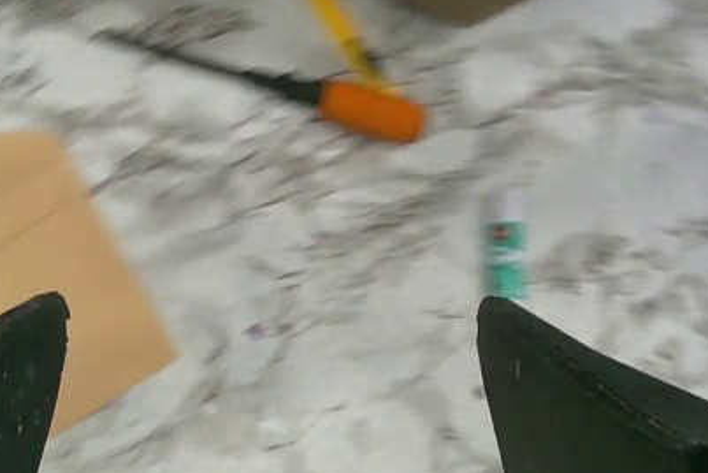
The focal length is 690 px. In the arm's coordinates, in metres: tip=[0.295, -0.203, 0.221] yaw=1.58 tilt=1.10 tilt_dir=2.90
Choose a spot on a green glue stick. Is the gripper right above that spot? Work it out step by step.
Green glue stick: at (505, 208)
Going straight down, the gripper lands at: (105, 328)
Gap right in the image ≈ 0.250 m
Gap up in the image ≈ 0.078 m
Image right, in the arm's axes = (cos(yaw), sin(yaw)) = (cos(1.58), sin(1.58)) = (-0.009, 1.000)
Image up, in the arm's axes = (-sin(yaw), cos(yaw)) = (-1.000, -0.009)
Move = gap right * image right + gap up * image up = 0.250 * (-0.009, 1.000) + 0.078 * (-1.000, -0.009) = (-0.080, 0.249) m
Target = tip + move = (0.295, -0.203) + (-0.080, 0.249) = (0.215, 0.046) m
Length of the move = sqrt((-0.080)^2 + 0.249^2) = 0.262 m
Lined up (within 0.02 m)? 0.262 >= 0.02, so no
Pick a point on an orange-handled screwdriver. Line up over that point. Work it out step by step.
Orange-handled screwdriver: at (373, 111)
Going straight down, the gripper lands at: (105, 328)
Gap right in the image ≈ 0.138 m
Gap up in the image ≈ 0.121 m
Image right, in the arm's axes = (cos(yaw), sin(yaw)) = (cos(1.58), sin(1.58)) = (-0.009, 1.000)
Image up, in the arm's axes = (-sin(yaw), cos(yaw)) = (-1.000, -0.009)
Move = gap right * image right + gap up * image up = 0.138 * (-0.009, 1.000) + 0.121 * (-1.000, -0.009) = (-0.122, 0.137) m
Target = tip + move = (0.295, -0.203) + (-0.122, 0.137) = (0.173, -0.066) m
Length of the move = sqrt((-0.122)^2 + 0.137^2) = 0.183 m
Lined up to begin with (within 0.02 m)? 0.183 >= 0.02, so no
